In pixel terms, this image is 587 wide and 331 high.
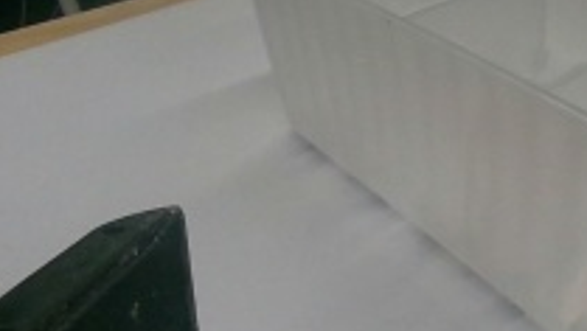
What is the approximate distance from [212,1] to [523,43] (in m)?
0.233

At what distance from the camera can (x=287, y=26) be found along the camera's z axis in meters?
0.247

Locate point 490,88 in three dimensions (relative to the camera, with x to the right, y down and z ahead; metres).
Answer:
(0.053, -0.021, 0.159)

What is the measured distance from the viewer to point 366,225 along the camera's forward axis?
0.245m

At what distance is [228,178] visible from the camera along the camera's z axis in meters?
0.283

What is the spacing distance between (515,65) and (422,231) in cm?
11.2

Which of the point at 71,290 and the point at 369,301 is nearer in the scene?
the point at 71,290

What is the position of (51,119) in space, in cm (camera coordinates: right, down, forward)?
(-12.0, -2.3, 34.1)

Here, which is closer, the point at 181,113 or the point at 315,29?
the point at 315,29

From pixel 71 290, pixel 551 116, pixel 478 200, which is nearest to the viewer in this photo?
pixel 71 290

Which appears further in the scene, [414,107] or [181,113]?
[181,113]

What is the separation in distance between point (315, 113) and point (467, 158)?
0.094 m

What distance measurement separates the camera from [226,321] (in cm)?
21.9

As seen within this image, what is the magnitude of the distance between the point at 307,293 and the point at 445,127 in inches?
3.17

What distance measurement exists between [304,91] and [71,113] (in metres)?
0.141

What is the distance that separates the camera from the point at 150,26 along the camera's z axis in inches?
16.48

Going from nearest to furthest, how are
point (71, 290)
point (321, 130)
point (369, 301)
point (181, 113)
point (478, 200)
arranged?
point (71, 290), point (478, 200), point (369, 301), point (321, 130), point (181, 113)

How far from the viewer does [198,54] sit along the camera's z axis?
0.380m

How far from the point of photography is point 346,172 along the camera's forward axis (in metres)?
0.273

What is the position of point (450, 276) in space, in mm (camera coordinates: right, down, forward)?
(58, 41, 217)

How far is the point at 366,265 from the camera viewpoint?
0.750ft

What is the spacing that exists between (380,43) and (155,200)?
0.130 m

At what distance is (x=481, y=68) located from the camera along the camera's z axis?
0.158 m
